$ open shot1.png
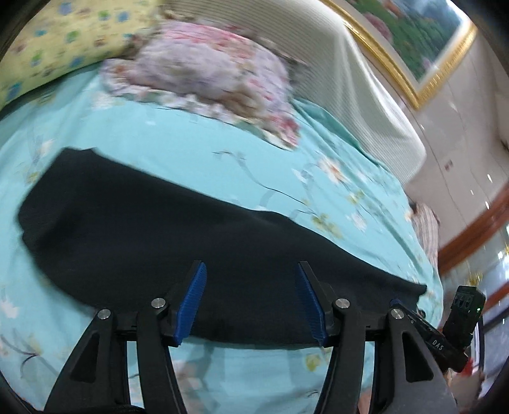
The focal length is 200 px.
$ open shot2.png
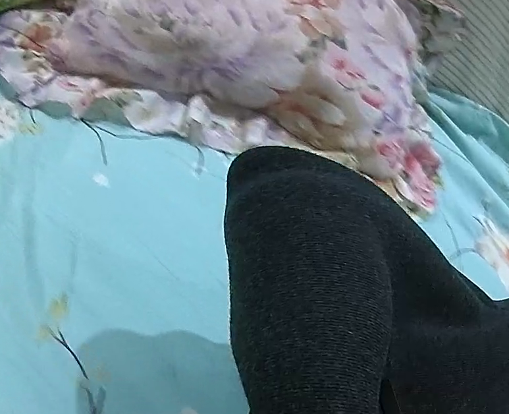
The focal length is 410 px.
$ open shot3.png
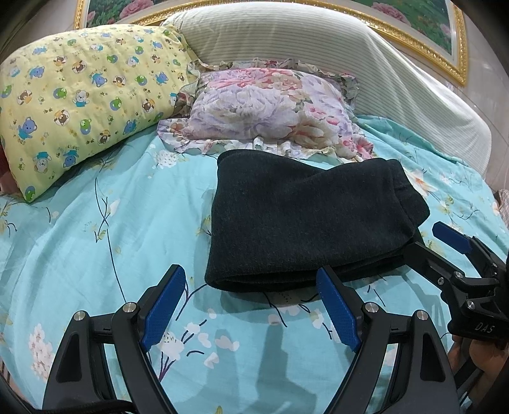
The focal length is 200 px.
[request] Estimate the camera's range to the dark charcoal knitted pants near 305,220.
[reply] 16.0 cm.
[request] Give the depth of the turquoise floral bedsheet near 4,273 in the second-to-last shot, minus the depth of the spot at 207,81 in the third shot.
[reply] -18.4 cm.
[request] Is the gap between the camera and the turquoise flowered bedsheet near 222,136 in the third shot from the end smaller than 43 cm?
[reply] Yes.
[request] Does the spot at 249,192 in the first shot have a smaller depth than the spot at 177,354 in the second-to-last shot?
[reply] No.
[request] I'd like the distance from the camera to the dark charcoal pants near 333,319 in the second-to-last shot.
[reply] 10.0 cm.
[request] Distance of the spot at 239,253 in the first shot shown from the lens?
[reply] 19.1 cm.
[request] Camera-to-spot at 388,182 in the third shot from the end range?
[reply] 68.2 cm.
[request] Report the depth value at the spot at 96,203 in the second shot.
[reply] 25.9 cm.
